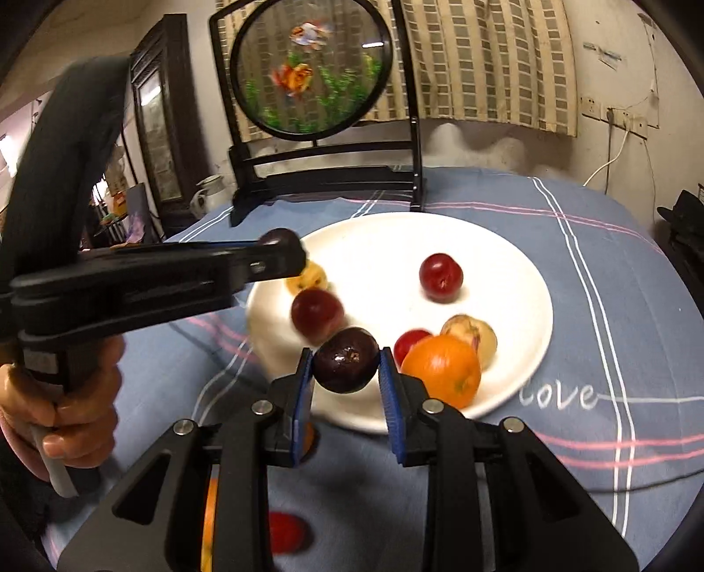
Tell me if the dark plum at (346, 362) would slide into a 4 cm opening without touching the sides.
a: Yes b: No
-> a: Yes
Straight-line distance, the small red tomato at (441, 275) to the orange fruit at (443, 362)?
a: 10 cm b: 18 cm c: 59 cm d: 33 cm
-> a: 10 cm
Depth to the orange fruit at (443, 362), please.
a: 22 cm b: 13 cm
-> b: 13 cm
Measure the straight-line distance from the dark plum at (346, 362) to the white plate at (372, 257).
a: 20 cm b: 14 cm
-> a: 20 cm
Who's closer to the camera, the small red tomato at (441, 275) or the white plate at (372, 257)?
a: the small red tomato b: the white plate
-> a: the small red tomato
